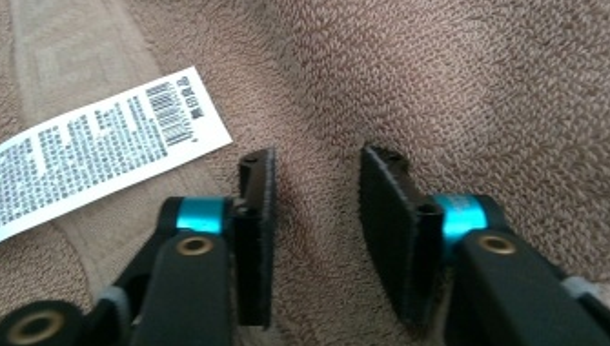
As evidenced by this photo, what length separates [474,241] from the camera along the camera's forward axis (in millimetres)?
73

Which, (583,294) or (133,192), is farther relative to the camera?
(133,192)

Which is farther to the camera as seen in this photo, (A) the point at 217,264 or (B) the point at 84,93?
(B) the point at 84,93

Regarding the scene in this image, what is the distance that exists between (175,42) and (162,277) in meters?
0.113

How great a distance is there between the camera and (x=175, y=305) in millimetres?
57

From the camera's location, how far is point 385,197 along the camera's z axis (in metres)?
0.090

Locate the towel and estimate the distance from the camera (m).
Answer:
(483, 59), 0.117 m

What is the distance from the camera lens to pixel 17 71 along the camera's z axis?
0.140 m

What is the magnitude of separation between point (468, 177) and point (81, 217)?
11.7 centimetres

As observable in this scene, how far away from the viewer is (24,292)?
0.316ft

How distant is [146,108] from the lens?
0.137 metres

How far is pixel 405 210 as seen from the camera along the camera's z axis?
81mm

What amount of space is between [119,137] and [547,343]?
128mm

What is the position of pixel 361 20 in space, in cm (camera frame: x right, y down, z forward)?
(1.7, -4.7, 12.4)

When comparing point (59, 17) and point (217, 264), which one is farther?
point (59, 17)

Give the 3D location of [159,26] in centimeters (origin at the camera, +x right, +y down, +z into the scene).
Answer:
(-5.8, -5.8, 15.2)

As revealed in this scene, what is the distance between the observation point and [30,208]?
118mm

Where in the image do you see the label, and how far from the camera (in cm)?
(75,162), 12.6 cm

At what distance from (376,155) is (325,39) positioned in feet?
0.154
